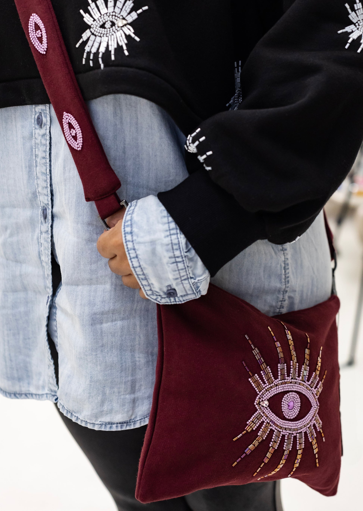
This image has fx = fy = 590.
How far do you reckon the rolled denim cuff near (162, 254) is from the metal strap buckle near (105, 222)? Tell me briefly.
Answer:
Estimated: 9.1 centimeters.
please estimate depth for the spot at (168, 438)
Tell me briefly.
Answer:
Somewhere near 67.4 centimeters.
Estimate the camera's range to the spot at (112, 354). Answer in a sentence.
Answer:
I'd estimate 69.7 centimeters.
Please report the distance between the lens and the ribbed black cuff near (211, 220). Tell me briefly.
Answer:
62.6 centimeters.
How far are the spot at (139, 35) and the spot at (168, 438) from each other? Tell me briefly.
Answer:
44.6 centimeters
Any idea how far the spot at (139, 118) is from the ribbed black cuff near (211, 220)? Tell me briefly.
Answer:
14.6 centimeters or so.
What's the depth to the metal strap buckle near (105, 222)? Answer in a sentence.
Answer:
I'd estimate 67.7 centimeters.
does the rolled denim cuff near (162, 254) sit further than 100 centimeters away from the lens
Answer:
no
